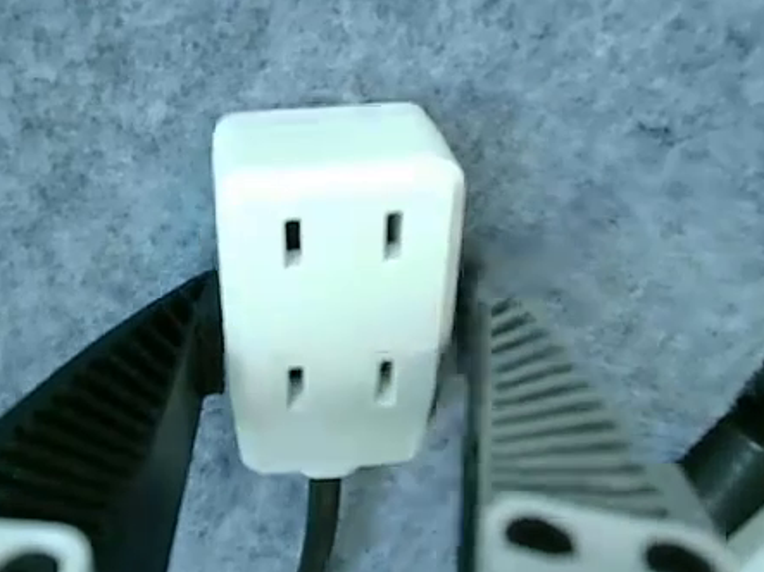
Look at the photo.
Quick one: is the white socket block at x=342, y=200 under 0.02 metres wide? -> no
